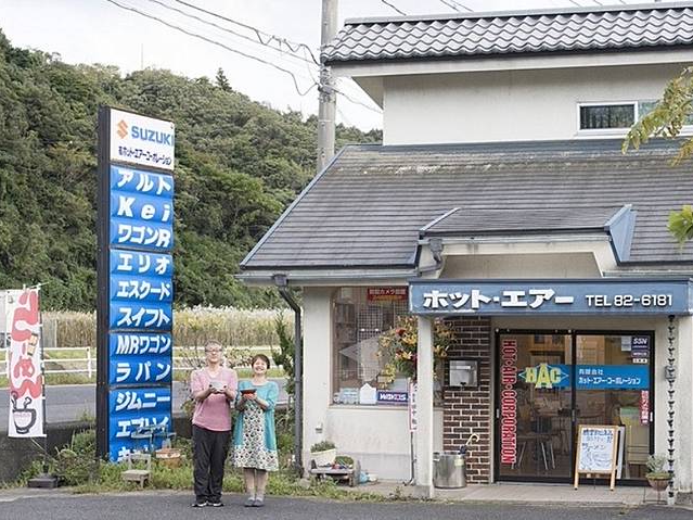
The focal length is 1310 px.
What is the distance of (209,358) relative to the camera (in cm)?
1462

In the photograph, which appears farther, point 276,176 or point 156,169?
point 276,176

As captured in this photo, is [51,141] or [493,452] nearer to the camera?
[493,452]

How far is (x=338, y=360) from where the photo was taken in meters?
18.0

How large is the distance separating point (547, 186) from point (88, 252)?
4158 centimetres

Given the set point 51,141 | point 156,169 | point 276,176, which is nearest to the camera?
point 156,169

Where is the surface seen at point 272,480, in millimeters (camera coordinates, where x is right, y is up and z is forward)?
(-926, -2765, 16437)

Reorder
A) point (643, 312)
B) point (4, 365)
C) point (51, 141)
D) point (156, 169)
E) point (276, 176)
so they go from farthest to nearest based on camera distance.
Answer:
point (276, 176) > point (51, 141) > point (4, 365) > point (156, 169) > point (643, 312)

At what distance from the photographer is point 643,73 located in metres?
19.5

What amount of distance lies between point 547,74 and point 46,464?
9.30 meters

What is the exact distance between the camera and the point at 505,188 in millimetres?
18673

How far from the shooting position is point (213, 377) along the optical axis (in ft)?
47.9

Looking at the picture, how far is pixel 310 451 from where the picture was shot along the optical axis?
17.3m

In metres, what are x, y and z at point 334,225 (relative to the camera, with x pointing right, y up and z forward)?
(-0.17, 0.48, 18.19)

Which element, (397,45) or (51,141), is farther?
(51,141)

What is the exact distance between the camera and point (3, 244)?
50.9 meters

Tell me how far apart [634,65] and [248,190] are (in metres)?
43.9

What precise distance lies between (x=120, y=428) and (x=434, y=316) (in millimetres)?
4356

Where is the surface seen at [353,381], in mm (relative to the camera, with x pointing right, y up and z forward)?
(89, -1669, 17984)

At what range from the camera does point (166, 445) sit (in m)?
17.7

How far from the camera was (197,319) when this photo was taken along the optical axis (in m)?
40.9

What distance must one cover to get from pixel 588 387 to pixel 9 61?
49646mm

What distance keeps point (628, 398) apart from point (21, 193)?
40829mm
